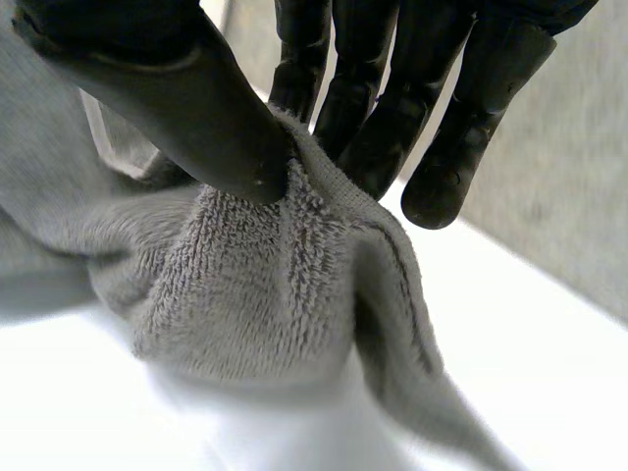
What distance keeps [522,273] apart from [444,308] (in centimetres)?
20.1

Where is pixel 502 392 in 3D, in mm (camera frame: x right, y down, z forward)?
(181, 150, 360)

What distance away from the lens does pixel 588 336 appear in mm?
485

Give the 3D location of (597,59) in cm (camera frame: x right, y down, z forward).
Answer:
(36.6, -22.1, 49.0)

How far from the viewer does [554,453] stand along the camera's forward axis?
0.322m

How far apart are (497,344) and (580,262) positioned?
0.244 meters

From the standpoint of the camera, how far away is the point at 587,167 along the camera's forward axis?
20.50 inches

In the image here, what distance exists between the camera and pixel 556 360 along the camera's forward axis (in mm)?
425

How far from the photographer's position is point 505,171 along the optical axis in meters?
0.588

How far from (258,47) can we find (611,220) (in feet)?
2.417

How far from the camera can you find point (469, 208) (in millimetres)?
636

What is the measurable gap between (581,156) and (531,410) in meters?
0.358

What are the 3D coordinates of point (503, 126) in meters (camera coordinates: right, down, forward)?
(0.289, -0.159, 0.575)

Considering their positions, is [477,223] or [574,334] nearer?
[574,334]

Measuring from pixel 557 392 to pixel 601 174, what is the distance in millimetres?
307

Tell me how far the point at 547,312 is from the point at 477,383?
0.688 ft

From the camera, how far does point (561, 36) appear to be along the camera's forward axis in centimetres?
50.8

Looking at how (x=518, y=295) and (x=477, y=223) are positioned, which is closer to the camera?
(x=518, y=295)

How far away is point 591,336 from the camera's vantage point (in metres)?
0.486

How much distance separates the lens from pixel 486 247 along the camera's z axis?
0.592 metres
